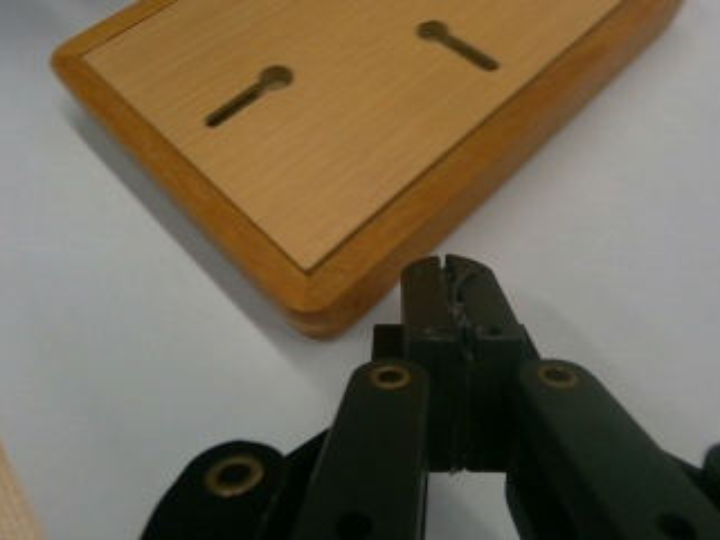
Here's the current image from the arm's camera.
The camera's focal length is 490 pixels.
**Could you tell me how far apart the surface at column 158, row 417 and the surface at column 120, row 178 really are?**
3.0in.

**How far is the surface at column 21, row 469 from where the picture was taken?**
4.7in.

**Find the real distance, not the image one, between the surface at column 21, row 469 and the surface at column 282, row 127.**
4.1in.

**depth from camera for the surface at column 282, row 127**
5.2in.

